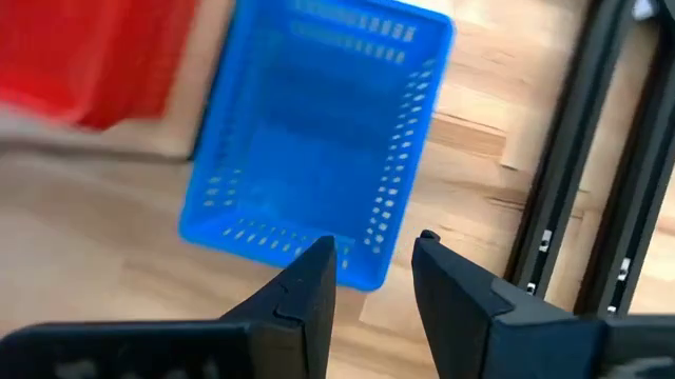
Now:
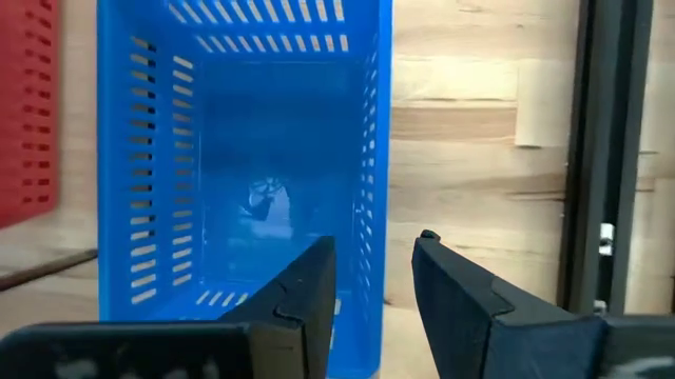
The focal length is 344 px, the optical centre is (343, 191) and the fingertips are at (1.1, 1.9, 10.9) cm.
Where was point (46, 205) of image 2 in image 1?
[153, 116]
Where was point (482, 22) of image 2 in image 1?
[497, 71]
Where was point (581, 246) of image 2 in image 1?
[528, 244]
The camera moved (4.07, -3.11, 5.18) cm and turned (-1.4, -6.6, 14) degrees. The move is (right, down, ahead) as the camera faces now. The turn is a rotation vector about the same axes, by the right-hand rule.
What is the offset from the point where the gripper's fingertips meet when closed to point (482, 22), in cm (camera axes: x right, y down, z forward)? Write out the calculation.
Same point in image 1: (497, 71)
Lens distortion: small
Corrected for the turn = (497, 71) rotated by (1.4, 6.6, -14) degrees = (511, 13)
Shift in x = 511 - 482 = 29 px
Pixels from centre = 511 - 343 = 168 px
Depth = (focal length × move right - pixels from centre × move ahead) / shift = (344 × 4.07 - 168 × 5.18) / 29 = (1400.08 - 870.24) / 29 = 529.84 / 29 = 18.3 cm
Right of the camera ≈ 7.5 cm
Down from the camera ≈ -9.1 cm
Offset = (right, down, depth) - fingertips = (7.5, -9.1, 18.3) - (1.1, 1.9, 10.9) = (6.4, -11.0, 7.4) cm
Between the fingers? no
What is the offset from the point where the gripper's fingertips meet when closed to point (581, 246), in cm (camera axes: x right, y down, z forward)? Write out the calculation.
Same point in image 1: (528, 244)
Lens distortion: small
Corrected for the turn = (528, 244) rotated by (1.4, 6.6, -14) degrees = (589, 184)
Shift in y = 184 - 246 = -62 px
Pixels from centre = 184 - 191 = -7 px
Depth = (focal length × move down - pixels from centre × move ahead) / shift = (344 × (-3.11) - (-7) × 5.18) / (-62) = (-1069.84 - (-36.26)) / (-62) = -1033.58 / (-62) = 16.7 cm
Right of the camera = (x - centre x) × depth / focal length = (581 - 343) × 16.7 / 344 = 11.6 cm
Down from the camera = (y - centre y) × depth / focal length = (246 - 191) × 16.7 / 344 = 2.7 cm
Offset = (right, down, depth) - fingertips = (11.6, 2.7, 16.7) - (1.1, 1.9, 10.9) = (10.5, 0.8, 5.8) cm
Between the fingers? no
